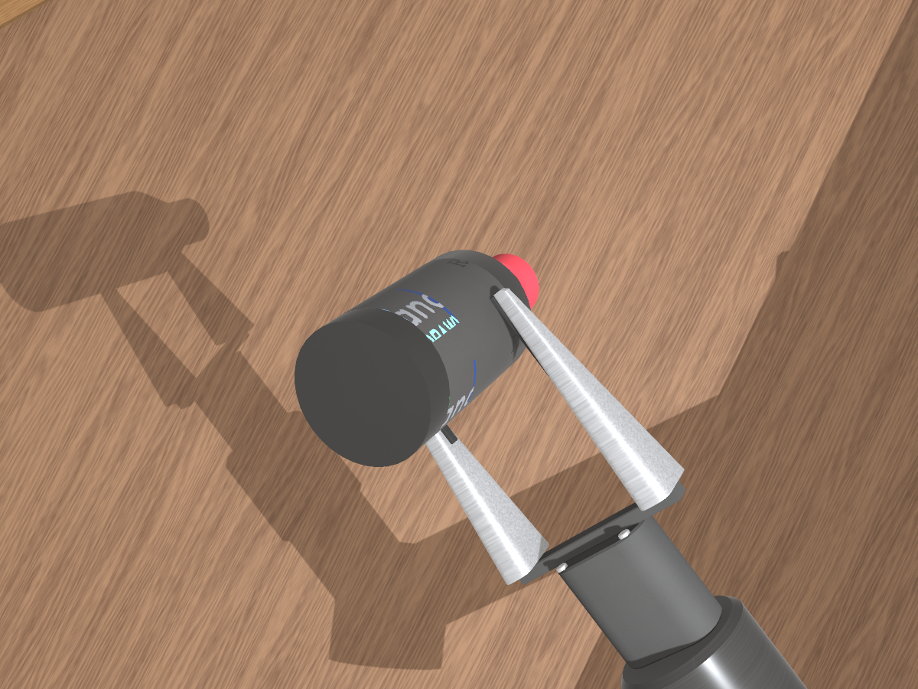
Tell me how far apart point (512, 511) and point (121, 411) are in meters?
1.01

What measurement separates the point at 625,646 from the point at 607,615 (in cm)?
1.5

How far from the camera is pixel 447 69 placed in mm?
1408

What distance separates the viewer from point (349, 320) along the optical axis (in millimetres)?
379

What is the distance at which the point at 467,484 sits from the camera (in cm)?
45.5

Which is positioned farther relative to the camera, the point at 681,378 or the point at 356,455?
the point at 681,378

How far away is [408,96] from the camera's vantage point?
140.5 cm

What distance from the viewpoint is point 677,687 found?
0.42 m

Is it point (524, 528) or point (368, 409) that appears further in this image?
point (524, 528)

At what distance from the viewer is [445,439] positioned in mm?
458

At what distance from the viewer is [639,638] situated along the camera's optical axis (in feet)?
1.43

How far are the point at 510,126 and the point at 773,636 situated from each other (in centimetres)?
72.4

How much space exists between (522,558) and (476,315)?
110 millimetres

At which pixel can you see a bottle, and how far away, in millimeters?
(411, 356), 372 millimeters

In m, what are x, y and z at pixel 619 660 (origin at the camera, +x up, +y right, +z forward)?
(-0.392, 0.199, 1.346)

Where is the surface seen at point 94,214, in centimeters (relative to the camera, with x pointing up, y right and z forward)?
(16.7, -46.8, 139.2)

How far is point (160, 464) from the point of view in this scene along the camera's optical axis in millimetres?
1366

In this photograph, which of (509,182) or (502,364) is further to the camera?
(509,182)
